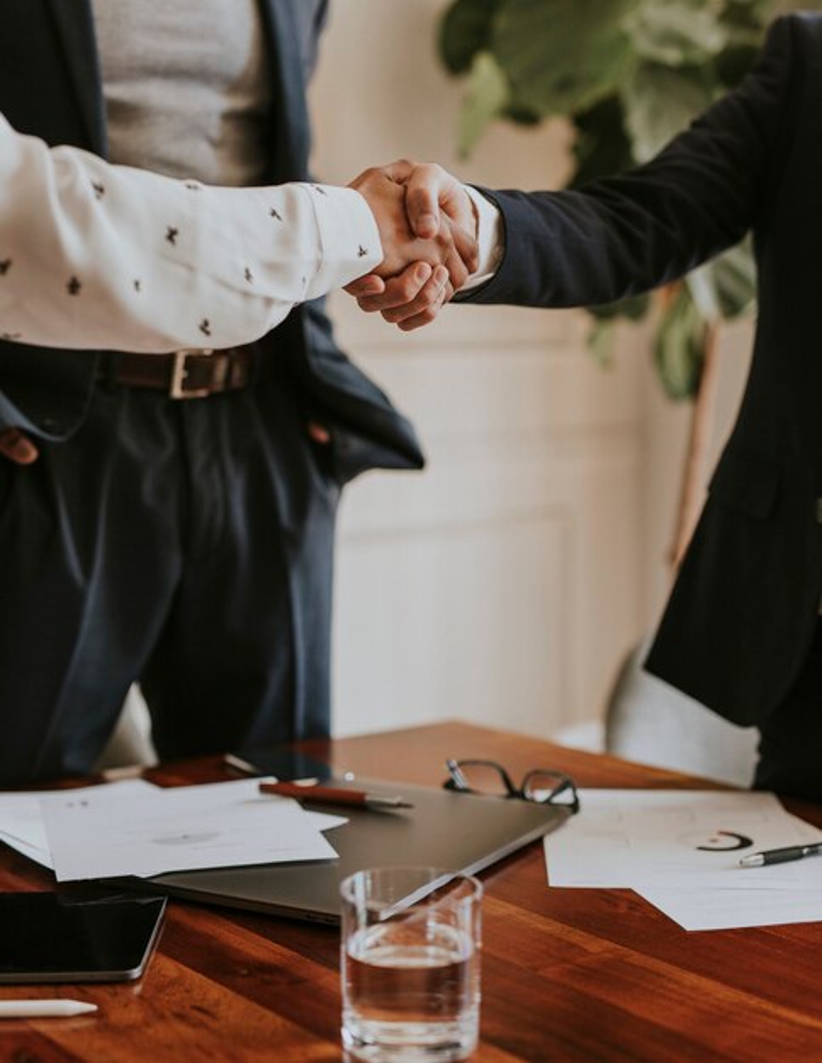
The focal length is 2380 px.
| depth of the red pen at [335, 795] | 6.1 feet |
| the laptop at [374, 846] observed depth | 5.8 feet |
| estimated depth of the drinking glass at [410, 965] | 4.6 feet |
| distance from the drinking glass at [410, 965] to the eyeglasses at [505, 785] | 1.9 feet |
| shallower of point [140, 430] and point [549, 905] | Point [549, 905] |
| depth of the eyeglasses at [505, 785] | 6.4 feet |
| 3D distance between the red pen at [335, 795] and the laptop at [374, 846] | 0.3 feet |
